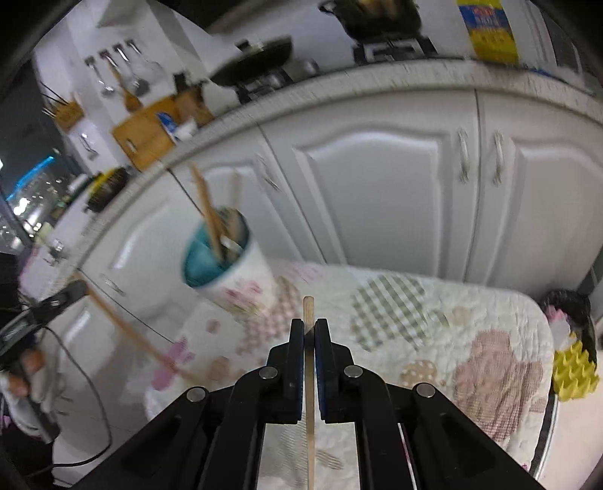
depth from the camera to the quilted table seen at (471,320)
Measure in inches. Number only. 8.7
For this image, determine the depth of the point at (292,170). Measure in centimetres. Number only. 52.2
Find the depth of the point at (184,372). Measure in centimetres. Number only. 33.4
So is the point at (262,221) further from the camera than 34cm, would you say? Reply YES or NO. YES
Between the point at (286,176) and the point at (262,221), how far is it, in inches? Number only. 8.8
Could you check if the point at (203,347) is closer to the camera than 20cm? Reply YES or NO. NO
